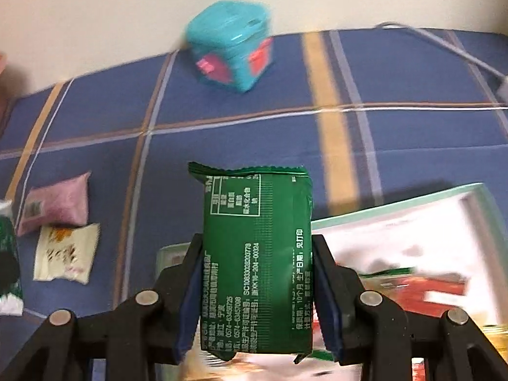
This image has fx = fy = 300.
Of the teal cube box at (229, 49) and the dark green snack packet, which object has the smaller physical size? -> the dark green snack packet
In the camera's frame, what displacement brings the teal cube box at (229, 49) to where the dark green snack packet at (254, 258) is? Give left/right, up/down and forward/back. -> right: 0.026 meters, then down: 0.151 meters, then back: 0.193 meters
